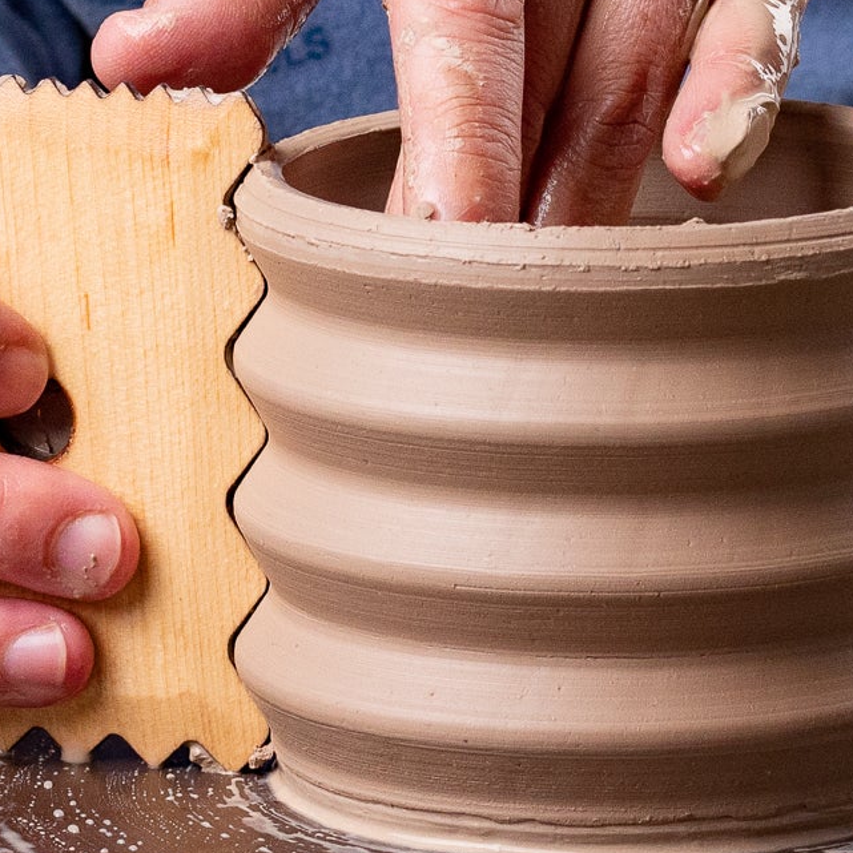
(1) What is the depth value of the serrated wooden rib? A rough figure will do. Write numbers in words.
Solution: Five hundred four millimetres
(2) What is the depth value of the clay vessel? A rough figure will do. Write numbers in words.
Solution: Four hundred forty-nine millimetres
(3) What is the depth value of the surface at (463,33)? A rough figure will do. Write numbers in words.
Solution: Four hundred sixty-nine millimetres
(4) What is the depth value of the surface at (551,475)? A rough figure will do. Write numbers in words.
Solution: Four hundred forty-eight millimetres
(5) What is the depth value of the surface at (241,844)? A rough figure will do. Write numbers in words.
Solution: Four hundred seventy-four millimetres
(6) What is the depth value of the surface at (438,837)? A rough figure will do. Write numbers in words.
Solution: Four hundred sixty-six millimetres
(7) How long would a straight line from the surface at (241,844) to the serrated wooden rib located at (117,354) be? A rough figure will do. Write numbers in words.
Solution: Eighty millimetres
